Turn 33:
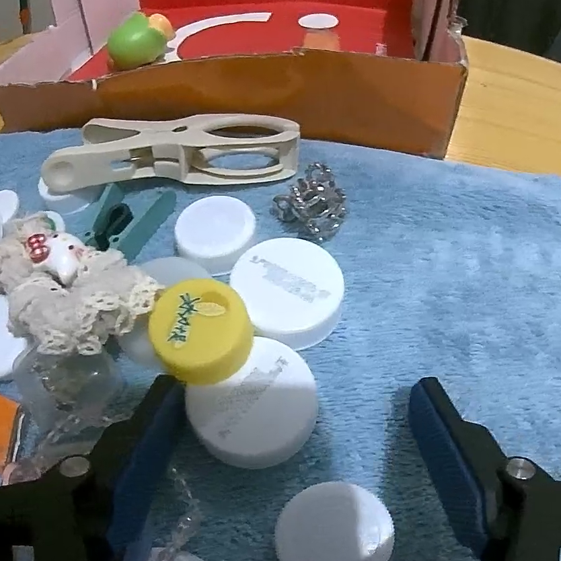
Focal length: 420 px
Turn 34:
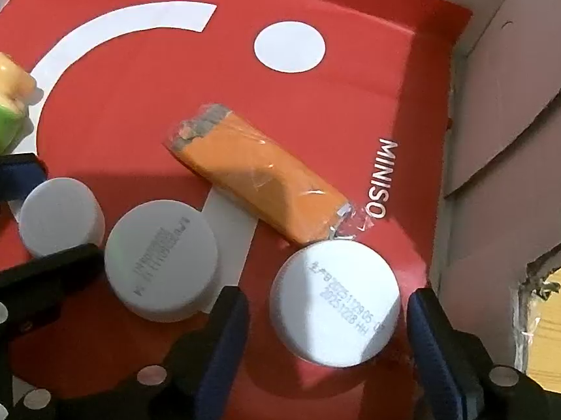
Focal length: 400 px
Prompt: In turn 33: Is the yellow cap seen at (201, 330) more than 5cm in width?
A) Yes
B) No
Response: B

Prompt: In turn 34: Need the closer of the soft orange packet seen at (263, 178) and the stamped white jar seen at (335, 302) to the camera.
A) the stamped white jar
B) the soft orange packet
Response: A

